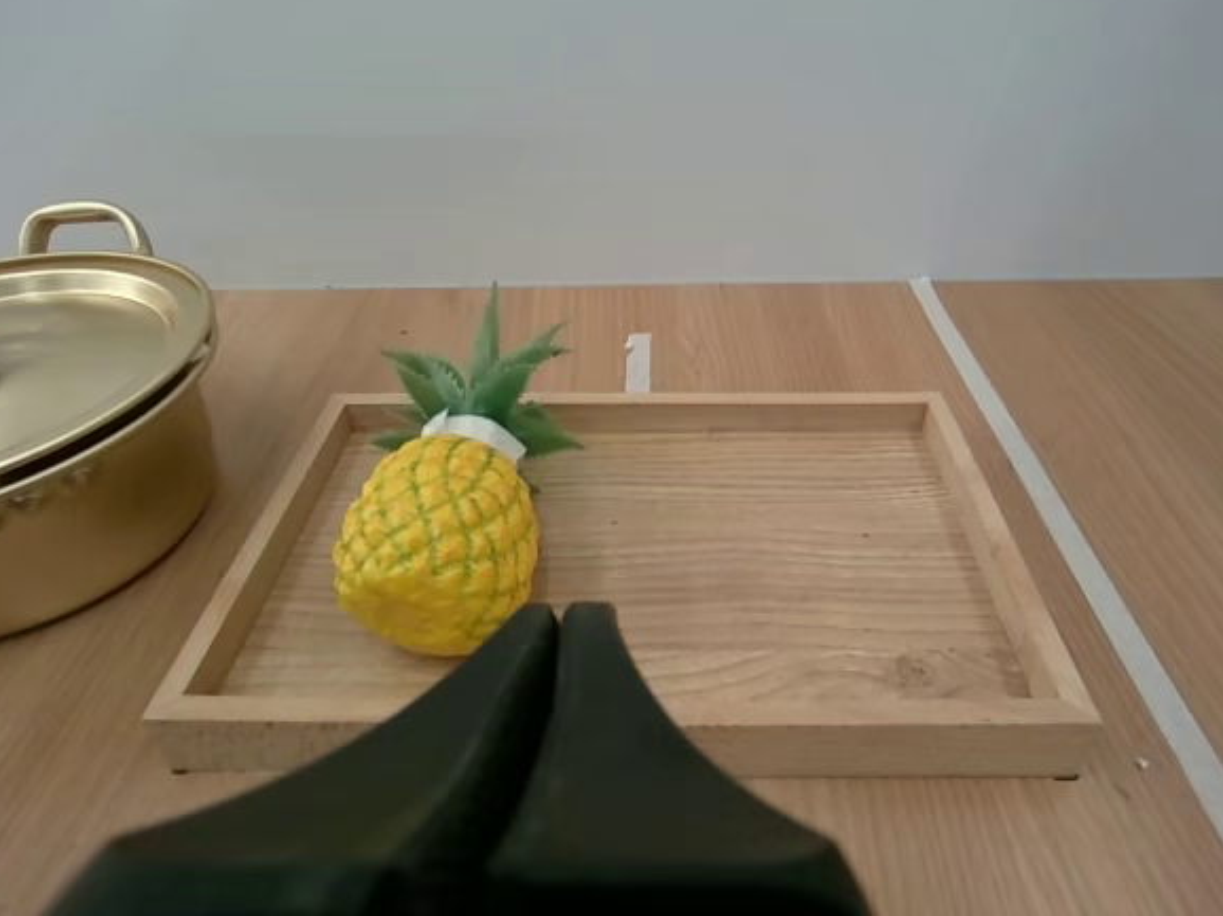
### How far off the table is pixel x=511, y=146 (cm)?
8.2 cm

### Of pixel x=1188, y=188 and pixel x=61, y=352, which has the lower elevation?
Pixel x=1188, y=188

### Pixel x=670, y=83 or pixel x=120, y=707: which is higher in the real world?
Pixel x=670, y=83

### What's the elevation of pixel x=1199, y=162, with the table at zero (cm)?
6.8 cm

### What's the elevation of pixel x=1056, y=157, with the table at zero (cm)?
7.2 cm

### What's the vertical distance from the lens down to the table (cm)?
22.0 cm

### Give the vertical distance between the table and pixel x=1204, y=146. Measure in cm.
7.7 cm

